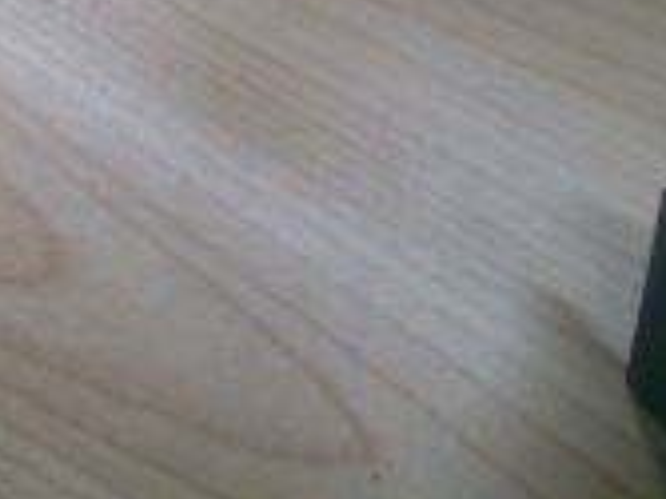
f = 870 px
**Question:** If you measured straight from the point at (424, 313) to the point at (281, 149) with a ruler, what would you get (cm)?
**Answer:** A straight line from the point at (424, 313) to the point at (281, 149) would be 2.3 cm long.

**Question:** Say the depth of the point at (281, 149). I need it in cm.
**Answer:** Along the camera's viewing axis, the point at (281, 149) is 9.7 cm out.

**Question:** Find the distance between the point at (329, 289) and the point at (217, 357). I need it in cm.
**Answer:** The Euclidean distance from the point at (329, 289) to the point at (217, 357) measures 1.4 cm.

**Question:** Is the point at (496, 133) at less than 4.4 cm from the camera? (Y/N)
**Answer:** N

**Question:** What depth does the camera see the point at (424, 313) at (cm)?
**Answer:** Looking through the camera, the point at (424, 313) is about 9.4 cm away.

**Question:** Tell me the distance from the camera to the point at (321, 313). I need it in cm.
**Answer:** Seen from the camera, the point at (321, 313) lies at a depth of 9.1 cm.

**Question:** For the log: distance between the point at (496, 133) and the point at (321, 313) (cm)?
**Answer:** The actual distance between the point at (496, 133) and the point at (321, 313) is close to 3.0 cm.

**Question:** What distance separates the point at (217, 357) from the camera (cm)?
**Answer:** The estimated depth of the point at (217, 357) from the camera is 8.7 cm.

